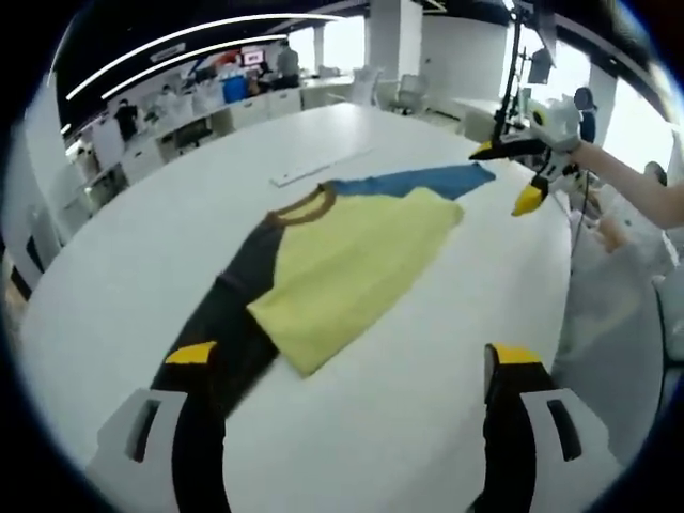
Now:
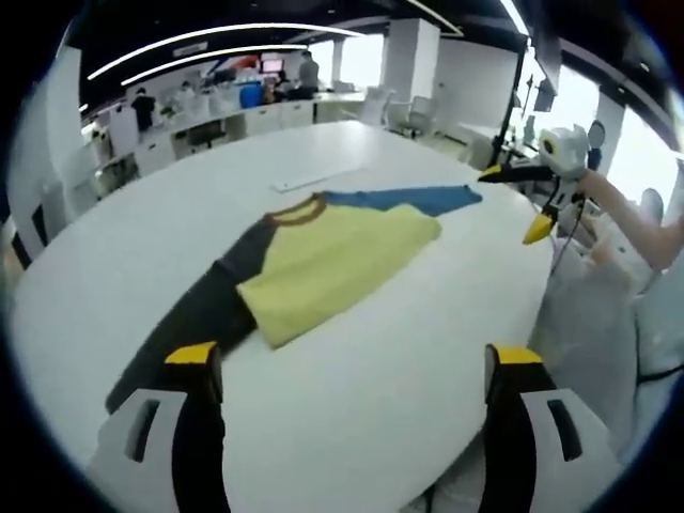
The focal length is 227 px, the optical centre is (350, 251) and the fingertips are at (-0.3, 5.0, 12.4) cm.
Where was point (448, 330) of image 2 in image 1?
[486, 331]
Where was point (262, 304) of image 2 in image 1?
[280, 323]
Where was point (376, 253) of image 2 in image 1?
[401, 248]
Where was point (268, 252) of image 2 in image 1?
[278, 258]
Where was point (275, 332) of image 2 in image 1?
[302, 357]
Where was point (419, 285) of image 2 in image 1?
[448, 280]
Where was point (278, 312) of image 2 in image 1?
[300, 331]
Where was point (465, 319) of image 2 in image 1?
[500, 315]
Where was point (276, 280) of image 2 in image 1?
[291, 292]
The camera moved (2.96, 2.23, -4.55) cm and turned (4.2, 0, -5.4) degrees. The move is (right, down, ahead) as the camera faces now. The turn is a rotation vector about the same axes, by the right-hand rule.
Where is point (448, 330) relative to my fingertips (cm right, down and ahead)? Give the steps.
Match in image 1: (486, 331)
Lens distortion: too large to triangulate
Estimated depth ≈ 27.1 cm
Right of the camera ≈ 13.1 cm
Down from the camera ≈ 10.6 cm
Offset = (right, down, depth) - fingertips = (13.1, 10.6, 27.1) - (-0.3, 5.0, 12.4) = (13.4, 5.6, 14.7) cm
Would the fingertips close on that exact spot? no
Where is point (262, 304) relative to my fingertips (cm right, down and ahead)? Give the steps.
Match in image 1: (280, 323)
Lens distortion: small
With the camera's turn undone = (280, 323) rotated by (-4.2, 0, 5.4) degrees = (271, 335)
Disparity in y = 335 - 304 = 31 px
Pixels from centre = 335 - 251 = 84 px
Depth = (focal length · move down - pixels from centre · move ahead) / disparity = (227 · 2.23 - 84 · (-4.55)) / 31 = (506.21 - (-382.2)) / 31 = 888.41 / 31 = 28.7 cm
Right of the camera ≈ -12.0 cm
Down from the camera ≈ 7.2 cm
Offset = (right, down, depth) - fingertips = (-12.0, 7.2, 28.7) - (-0.3, 5.0, 12.4) = (-11.7, 2.2, 16.3) cm
Would the fingertips close on that exact spot? no
